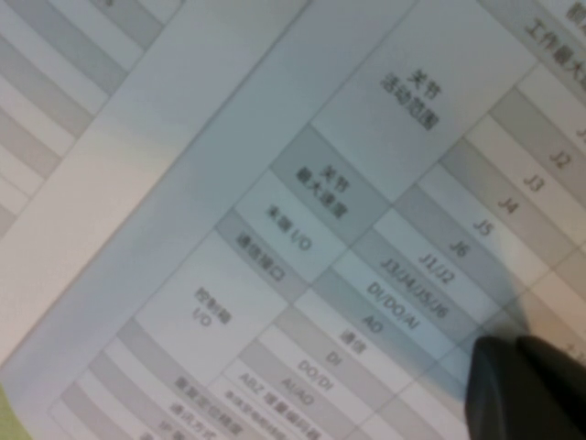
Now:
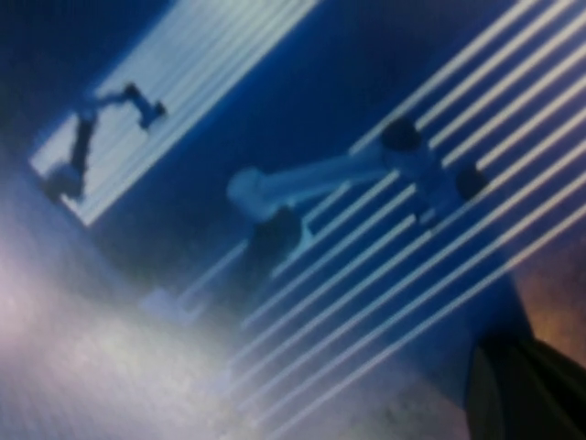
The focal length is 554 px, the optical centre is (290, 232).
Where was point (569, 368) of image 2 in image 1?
on the gripper
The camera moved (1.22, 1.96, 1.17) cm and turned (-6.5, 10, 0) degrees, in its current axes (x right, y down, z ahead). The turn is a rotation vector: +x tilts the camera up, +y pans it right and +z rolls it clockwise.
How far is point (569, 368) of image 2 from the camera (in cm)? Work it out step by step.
Same point in image 1: it moves with the camera, so can't triangulate
Estimated depth ~ 9.9 cm
